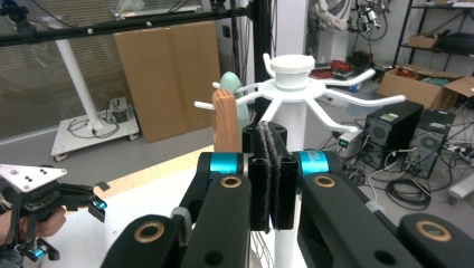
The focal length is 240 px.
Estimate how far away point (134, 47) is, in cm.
170.0
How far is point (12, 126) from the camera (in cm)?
221.5
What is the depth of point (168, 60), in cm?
183.9
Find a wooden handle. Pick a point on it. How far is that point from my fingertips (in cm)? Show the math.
Where the fingertips would meet: pixel (256, 147), depth ≈ 11.2 cm
Wooden handle: pixel (226, 130), depth ≈ 13.6 cm
Ahead = object depth − fingertip depth = 13.6 − 11.2 = 2.4 cm
Right of the fingertips ≈ -1.5 cm
Down from the fingertips ≈ -0.8 cm
Total distance = √(ahead² + right² + down²) = √(2.4² + (-1.5)² + (-0.8)²) = 2.9 cm
